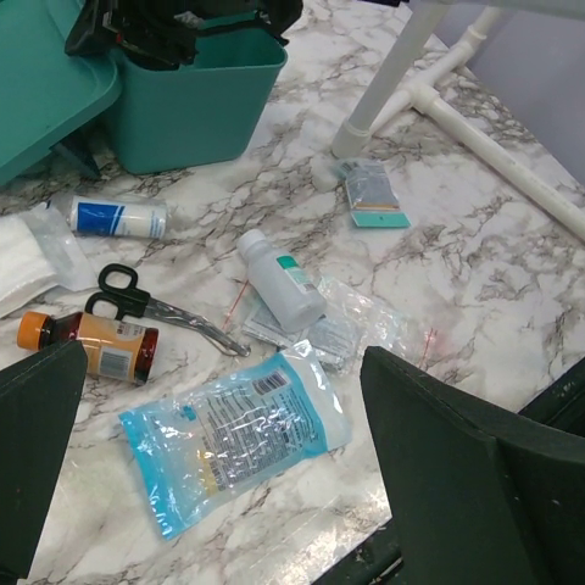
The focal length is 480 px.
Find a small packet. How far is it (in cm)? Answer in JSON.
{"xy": [206, 444], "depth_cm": 36.1}
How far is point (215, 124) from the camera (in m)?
0.459
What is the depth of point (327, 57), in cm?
67.9
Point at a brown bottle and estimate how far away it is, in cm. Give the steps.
Position in the image: (120, 347)
Edges: (20, 328), (153, 357)
Span in the image = sqrt((153 - 20)**2 + (357 - 328)**2) = 136 px
True span ~ 9.9 cm
Distance = focal length * true span / span in the image = 480 * 9.9 / 136 = 34.9 cm
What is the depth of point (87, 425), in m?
0.358
